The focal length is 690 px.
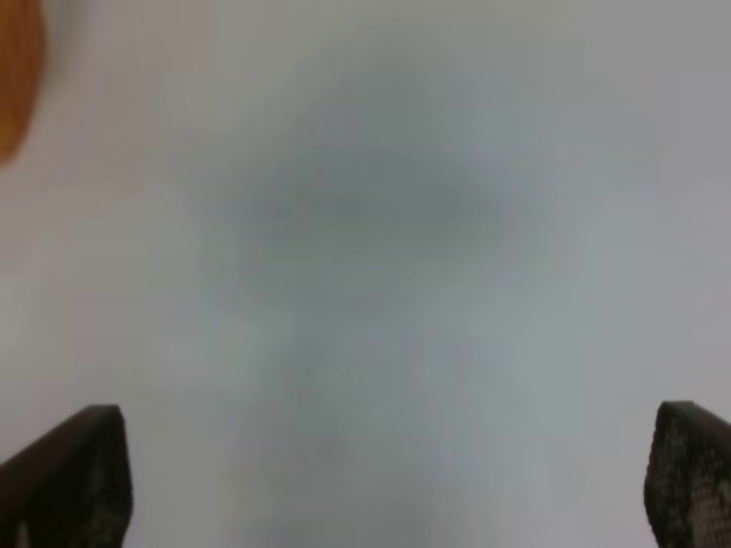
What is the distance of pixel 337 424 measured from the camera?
345mm

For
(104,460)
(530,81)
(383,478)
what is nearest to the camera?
(104,460)

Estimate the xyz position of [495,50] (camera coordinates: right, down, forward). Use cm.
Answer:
(8.3, -14.3, 43.6)

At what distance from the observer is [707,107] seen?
414 mm

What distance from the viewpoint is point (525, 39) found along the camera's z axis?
43.8 cm

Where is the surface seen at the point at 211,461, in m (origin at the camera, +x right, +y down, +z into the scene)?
(-0.074, 0.090, 0.340)

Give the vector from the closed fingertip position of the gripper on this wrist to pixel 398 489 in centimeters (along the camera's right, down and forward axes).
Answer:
(1.2, 7.0, 21.1)

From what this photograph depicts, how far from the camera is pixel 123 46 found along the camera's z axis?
0.447 m

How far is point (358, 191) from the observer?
0.399 m

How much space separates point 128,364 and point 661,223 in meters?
0.299

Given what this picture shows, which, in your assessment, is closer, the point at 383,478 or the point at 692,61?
the point at 383,478

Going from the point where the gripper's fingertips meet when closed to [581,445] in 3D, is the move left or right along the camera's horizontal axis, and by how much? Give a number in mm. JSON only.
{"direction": "right", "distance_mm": 102}

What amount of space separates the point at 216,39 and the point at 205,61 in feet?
0.059

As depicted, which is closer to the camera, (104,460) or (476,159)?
(104,460)

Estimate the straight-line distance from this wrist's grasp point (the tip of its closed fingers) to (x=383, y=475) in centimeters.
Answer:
22.4

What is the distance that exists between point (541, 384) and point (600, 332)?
0.043m

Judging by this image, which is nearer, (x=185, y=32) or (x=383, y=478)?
(x=383, y=478)

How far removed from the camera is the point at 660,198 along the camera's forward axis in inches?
15.40

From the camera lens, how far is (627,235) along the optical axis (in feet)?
1.254

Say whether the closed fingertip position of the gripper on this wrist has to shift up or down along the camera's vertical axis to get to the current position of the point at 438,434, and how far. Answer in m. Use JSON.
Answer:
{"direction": "down", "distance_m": 0.047}

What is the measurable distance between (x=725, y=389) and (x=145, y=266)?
1.018 feet

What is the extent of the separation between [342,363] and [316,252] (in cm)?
6.6

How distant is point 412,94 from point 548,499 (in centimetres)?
24.5

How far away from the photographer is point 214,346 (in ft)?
1.195

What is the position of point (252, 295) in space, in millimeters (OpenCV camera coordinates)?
(-60, 9, 376)

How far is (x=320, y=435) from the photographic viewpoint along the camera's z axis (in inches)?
13.51

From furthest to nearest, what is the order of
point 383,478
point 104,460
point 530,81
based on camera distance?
point 530,81, point 383,478, point 104,460
